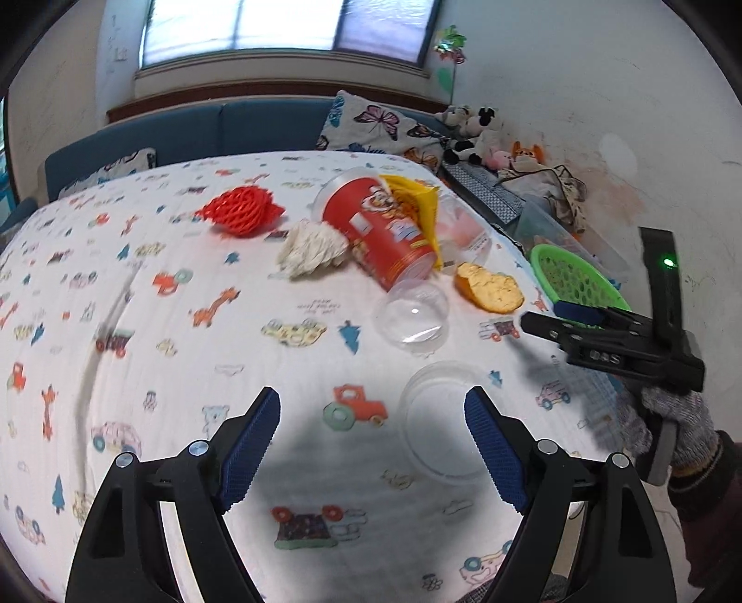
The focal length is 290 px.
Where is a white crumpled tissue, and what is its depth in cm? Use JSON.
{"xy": [313, 251], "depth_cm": 23.9}
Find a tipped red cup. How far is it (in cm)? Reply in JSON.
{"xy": [380, 232], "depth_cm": 24.1}
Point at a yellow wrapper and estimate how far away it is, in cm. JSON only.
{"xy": [415, 204], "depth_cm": 25.5}
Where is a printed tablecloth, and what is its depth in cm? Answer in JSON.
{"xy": [139, 325], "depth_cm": 19.1}
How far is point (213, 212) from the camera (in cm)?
25.5
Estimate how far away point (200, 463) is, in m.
0.061
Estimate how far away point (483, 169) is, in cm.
112.9
